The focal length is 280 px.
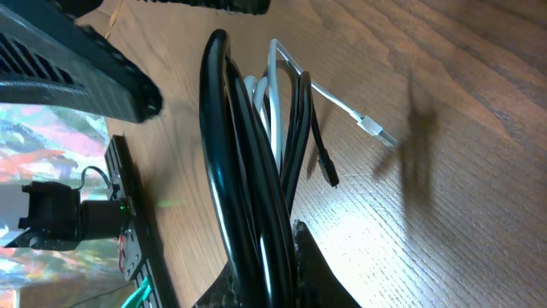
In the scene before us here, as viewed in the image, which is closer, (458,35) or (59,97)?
(59,97)

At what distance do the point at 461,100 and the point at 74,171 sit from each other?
3.959 ft

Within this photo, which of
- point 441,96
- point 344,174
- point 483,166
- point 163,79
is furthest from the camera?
point 163,79

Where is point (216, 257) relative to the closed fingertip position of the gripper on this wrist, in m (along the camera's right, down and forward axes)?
(-0.065, 0.090, 0.237)

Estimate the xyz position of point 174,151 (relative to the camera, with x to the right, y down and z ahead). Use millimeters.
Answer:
(-150, -1, 433)

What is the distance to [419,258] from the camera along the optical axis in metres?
0.186

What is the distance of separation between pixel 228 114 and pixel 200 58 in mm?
384

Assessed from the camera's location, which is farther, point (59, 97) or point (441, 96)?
point (441, 96)

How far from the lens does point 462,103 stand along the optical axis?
180 millimetres

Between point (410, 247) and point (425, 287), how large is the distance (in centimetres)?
2.5

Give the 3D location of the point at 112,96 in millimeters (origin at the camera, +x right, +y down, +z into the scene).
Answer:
(-37, -13, 64)

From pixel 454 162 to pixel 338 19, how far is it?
0.161m

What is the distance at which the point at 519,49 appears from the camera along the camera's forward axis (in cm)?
16.4

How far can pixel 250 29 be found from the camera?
1.121 feet

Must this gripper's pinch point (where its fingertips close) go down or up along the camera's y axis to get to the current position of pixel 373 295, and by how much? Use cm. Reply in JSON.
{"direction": "down", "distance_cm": 7.0}

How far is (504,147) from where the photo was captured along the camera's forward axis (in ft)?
0.533

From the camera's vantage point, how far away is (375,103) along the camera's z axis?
0.221 m

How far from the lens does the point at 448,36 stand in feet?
0.625

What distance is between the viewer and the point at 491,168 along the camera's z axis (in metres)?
0.165

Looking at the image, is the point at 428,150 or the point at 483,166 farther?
the point at 428,150

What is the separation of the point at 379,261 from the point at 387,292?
21 mm

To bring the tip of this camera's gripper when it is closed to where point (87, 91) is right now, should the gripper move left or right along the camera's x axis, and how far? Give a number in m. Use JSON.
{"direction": "left", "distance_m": 0.045}

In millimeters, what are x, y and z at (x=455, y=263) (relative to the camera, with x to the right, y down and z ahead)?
(116, 69, 171)

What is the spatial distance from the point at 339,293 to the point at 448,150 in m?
0.164

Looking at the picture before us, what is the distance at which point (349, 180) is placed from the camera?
8.95 inches

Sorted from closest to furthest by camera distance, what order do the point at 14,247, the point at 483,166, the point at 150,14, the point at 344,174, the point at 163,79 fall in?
1. the point at 483,166
2. the point at 344,174
3. the point at 14,247
4. the point at 163,79
5. the point at 150,14

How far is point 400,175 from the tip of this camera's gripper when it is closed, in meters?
0.143
